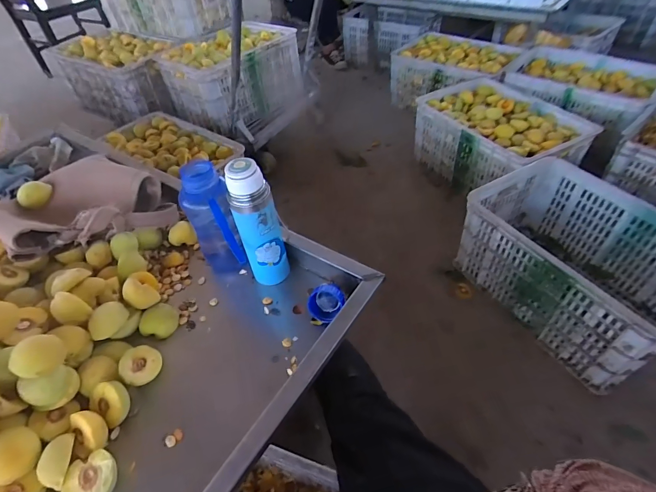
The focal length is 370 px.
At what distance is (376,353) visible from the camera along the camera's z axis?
105.8 cm

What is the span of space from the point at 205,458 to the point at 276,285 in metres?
0.294

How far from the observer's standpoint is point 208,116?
1588mm

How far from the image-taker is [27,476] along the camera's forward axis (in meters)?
0.456

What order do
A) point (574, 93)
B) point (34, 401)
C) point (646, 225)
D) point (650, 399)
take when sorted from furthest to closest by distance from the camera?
point (574, 93) > point (646, 225) > point (650, 399) > point (34, 401)

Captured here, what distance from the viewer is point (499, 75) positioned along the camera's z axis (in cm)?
170.8

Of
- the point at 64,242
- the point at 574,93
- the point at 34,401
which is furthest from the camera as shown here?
the point at 574,93

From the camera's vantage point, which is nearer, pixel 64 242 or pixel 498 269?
pixel 64 242

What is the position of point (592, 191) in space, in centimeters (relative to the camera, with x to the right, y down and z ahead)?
(85.3, -17.6, 117.9)

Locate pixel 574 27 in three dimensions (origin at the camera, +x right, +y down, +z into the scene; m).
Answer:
(1.418, -1.254, 2.100)

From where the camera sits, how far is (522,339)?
1107 millimetres

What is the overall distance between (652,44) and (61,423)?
9.962 feet

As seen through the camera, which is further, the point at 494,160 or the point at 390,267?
the point at 494,160

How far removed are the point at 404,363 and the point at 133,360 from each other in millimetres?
694

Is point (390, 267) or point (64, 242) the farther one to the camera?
point (390, 267)

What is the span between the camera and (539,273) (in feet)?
3.187

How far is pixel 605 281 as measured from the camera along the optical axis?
52.21 inches

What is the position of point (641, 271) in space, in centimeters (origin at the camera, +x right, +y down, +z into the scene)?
(106.5, 8.6, 124.1)

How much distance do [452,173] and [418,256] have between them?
601 mm

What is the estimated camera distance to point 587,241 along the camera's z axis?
132.0cm

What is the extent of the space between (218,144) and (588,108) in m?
1.498

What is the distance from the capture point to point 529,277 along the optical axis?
39.81 inches

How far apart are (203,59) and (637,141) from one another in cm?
196.2
